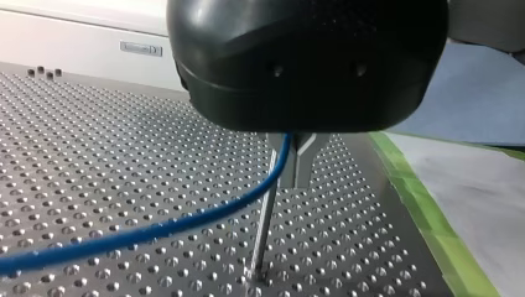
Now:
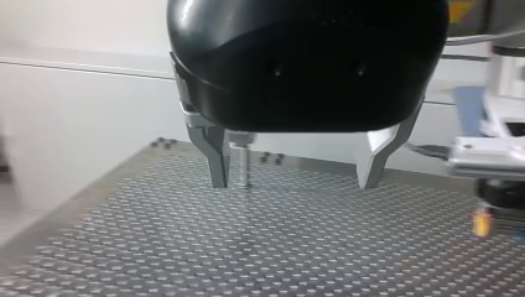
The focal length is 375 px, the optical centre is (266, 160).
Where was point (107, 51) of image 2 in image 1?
out of view
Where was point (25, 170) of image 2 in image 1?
out of view
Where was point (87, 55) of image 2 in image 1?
out of view
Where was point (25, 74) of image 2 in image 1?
out of view
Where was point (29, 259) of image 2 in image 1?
out of view
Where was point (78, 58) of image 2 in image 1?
out of view
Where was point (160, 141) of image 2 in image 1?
out of view
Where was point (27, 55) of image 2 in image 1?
out of view
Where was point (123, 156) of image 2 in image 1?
out of view
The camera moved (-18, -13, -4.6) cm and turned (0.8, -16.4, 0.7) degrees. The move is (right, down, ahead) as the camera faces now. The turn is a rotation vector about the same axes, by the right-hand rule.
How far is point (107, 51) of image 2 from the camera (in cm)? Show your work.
Match in image 1: out of view, so can't triangulate
Depth ≈ 159.9 cm
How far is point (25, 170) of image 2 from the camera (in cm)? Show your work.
Match in image 1: out of view, so can't triangulate
Depth ≈ 171.5 cm
